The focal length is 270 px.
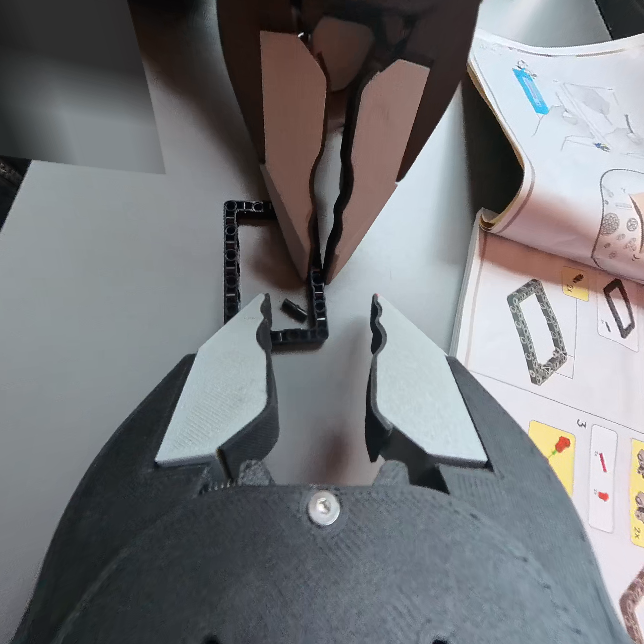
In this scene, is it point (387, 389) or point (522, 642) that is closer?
point (522, 642)

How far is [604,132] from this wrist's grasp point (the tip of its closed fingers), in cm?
25.4

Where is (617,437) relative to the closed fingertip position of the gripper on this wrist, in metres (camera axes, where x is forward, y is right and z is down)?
(0.011, 0.179, 0.084)

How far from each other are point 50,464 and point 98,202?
13.9 centimetres

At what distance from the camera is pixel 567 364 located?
0.561ft

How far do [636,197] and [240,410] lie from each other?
254mm

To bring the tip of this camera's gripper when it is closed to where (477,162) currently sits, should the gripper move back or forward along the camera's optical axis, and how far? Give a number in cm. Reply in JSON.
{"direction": "forward", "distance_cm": 5.5}

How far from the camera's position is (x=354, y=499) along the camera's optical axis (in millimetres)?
51

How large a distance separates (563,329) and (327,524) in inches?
7.99

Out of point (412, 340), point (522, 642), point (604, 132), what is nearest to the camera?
point (522, 642)

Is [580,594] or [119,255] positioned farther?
[119,255]

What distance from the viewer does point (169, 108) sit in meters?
0.18

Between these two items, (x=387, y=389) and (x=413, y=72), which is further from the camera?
(x=413, y=72)

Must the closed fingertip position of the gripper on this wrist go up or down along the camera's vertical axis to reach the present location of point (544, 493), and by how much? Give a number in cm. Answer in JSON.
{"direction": "down", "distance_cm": 5.0}

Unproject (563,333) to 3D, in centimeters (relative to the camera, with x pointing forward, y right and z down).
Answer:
(17.5, 15.7, 0.8)

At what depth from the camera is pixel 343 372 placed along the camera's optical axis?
0.15 m

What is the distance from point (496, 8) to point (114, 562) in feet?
1.49

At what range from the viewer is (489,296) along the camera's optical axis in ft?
0.58

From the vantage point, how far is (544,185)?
152 millimetres

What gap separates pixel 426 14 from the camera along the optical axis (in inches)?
3.75

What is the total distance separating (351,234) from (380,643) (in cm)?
13.4

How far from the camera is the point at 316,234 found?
6.65 inches

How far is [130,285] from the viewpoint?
14.8 cm

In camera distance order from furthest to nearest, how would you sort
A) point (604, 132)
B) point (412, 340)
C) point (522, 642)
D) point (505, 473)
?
point (604, 132)
point (412, 340)
point (505, 473)
point (522, 642)

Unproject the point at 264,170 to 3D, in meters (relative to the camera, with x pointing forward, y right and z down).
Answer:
(0.120, -0.026, -0.067)

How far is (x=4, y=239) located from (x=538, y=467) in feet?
0.81

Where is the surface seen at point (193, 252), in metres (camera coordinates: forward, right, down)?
(0.158, -0.075, -0.041)
